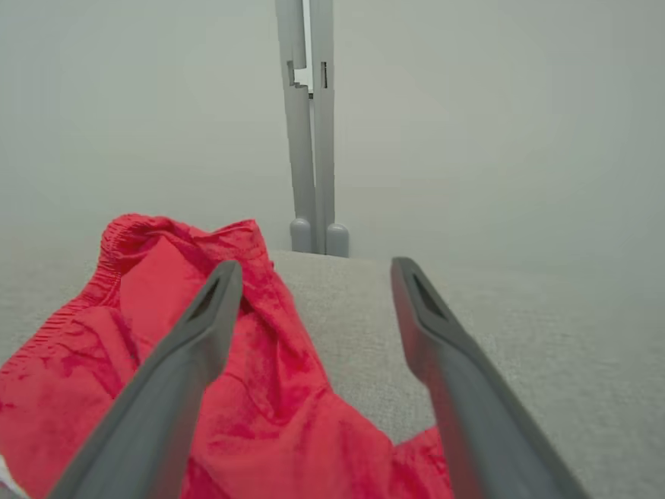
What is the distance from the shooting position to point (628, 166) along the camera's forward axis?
0.522m

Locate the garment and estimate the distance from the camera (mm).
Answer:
[68, 379], 165 mm

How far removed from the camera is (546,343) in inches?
10.35

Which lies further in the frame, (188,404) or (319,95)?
(319,95)

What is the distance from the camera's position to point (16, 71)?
63.0 centimetres

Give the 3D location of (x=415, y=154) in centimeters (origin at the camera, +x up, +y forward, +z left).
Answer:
(14.4, 57.1, -12.4)

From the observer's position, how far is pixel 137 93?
61.3 centimetres

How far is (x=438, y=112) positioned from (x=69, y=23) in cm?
61.3

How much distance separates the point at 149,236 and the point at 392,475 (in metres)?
0.190

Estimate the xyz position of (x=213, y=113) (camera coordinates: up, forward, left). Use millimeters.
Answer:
(228, 608, 199)

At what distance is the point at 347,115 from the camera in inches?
22.06

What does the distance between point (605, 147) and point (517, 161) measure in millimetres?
107

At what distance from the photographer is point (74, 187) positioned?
0.748 m

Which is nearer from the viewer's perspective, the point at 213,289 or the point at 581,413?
the point at 213,289

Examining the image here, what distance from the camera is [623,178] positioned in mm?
531

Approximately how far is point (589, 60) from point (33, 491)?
0.635 m

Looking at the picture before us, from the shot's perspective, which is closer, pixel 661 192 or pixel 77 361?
pixel 77 361

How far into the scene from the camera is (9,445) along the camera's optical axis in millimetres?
143
